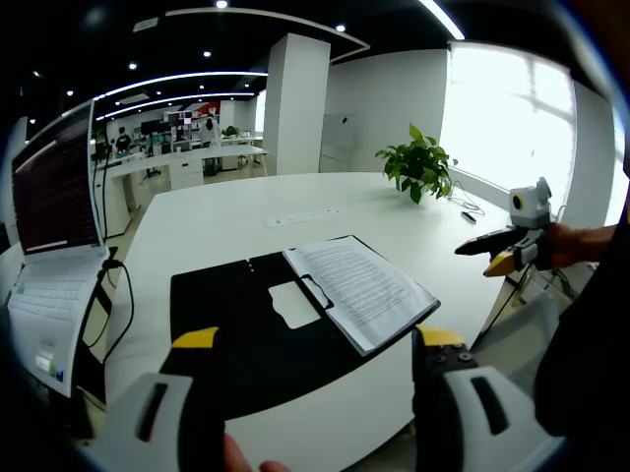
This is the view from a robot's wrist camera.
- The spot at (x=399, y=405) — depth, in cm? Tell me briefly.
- The camera is separated from the spot at (x=399, y=405) by 19 cm.
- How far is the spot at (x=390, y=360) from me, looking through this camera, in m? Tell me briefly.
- The camera is separated from the spot at (x=390, y=360) by 0.26 m.
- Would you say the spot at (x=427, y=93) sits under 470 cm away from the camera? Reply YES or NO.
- YES
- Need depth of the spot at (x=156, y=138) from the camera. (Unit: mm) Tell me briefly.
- Looking through the camera, the spot at (x=156, y=138) is about 3574 mm away.
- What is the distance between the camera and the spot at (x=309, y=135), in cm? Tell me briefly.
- The distance from the camera to the spot at (x=309, y=135) is 284 cm.
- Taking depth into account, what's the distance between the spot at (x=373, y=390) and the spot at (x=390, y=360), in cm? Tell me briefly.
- The estimated distance from the spot at (x=390, y=360) to the spot at (x=373, y=390) is 6 cm.
